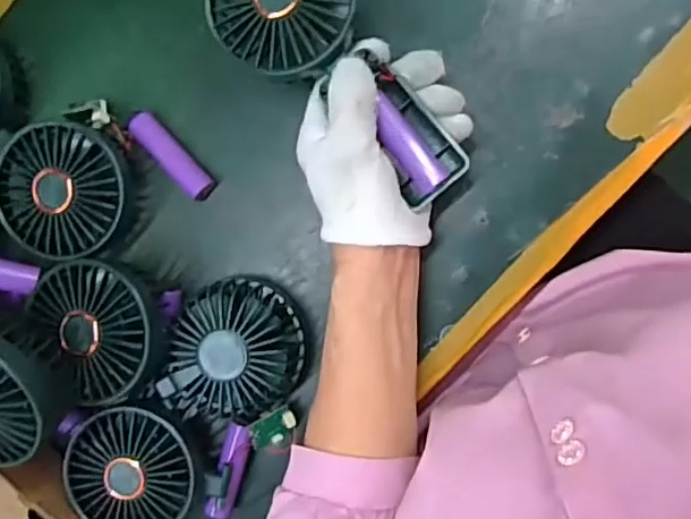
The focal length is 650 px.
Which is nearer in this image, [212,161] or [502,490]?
[502,490]

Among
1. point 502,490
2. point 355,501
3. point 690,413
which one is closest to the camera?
point 690,413

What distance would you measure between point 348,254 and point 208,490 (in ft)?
0.618

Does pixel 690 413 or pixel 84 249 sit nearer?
pixel 690 413

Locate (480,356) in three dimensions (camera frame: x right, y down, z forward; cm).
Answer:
(10.6, 7.6, 50.8)

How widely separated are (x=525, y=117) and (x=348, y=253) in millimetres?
147

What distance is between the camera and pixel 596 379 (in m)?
0.312

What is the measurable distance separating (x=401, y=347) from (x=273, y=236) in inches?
4.69

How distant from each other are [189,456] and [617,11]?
385 mm

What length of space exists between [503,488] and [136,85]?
13.33 inches

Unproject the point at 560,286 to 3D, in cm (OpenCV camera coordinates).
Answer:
(16.4, 2.0, 49.2)

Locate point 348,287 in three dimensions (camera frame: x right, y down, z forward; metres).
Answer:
(0.002, 0.016, 0.376)

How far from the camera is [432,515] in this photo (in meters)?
0.324

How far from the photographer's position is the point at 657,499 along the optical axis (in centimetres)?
25.0

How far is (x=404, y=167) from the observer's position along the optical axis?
0.380 meters

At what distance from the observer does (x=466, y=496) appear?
12.41 inches

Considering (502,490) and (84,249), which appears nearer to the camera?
(502,490)

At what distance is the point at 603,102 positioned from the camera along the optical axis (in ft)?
1.322

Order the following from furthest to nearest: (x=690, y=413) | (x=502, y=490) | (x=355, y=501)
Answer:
1. (x=355, y=501)
2. (x=502, y=490)
3. (x=690, y=413)

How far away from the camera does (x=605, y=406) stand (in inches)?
11.55

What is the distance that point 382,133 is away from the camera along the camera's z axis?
14.77 inches

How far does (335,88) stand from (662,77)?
204 millimetres

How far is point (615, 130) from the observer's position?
15.82 inches
